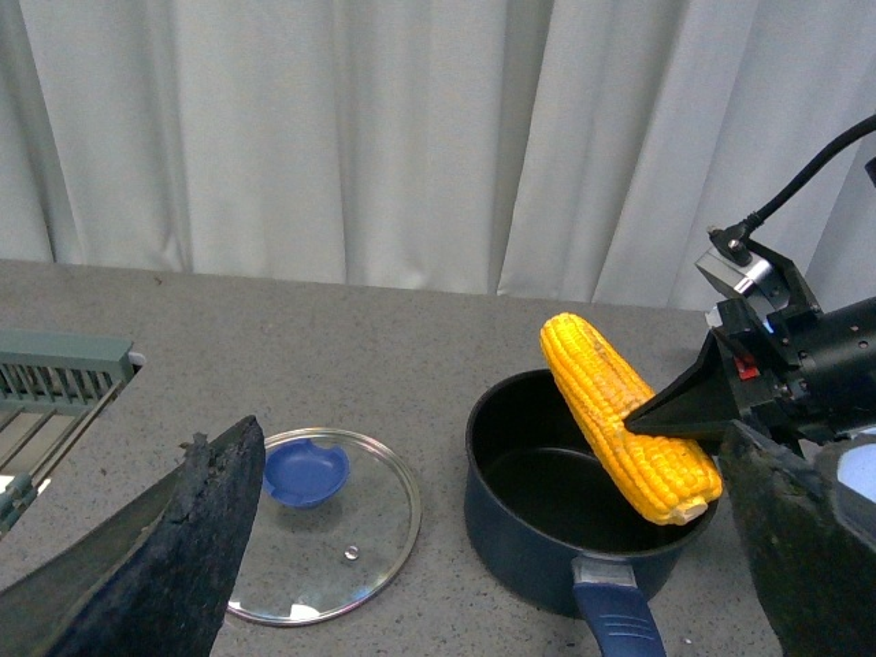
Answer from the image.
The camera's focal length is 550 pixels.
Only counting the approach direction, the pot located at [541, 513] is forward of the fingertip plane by 0.216 m.
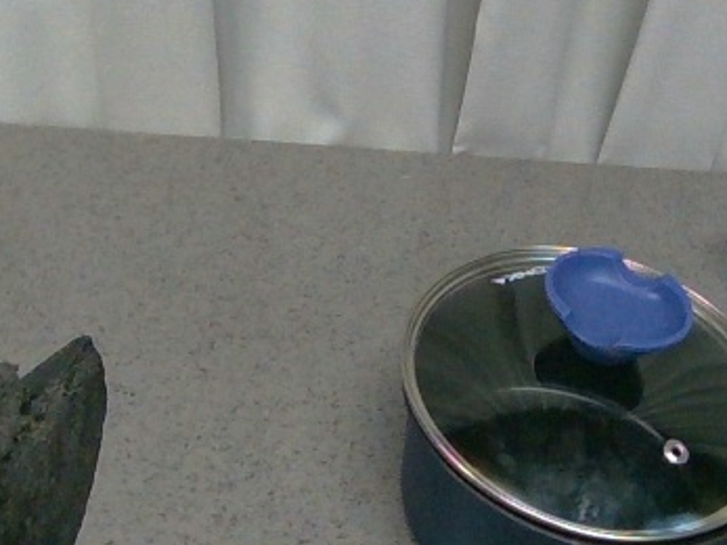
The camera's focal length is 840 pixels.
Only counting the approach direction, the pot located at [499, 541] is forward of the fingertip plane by 0.141 m.
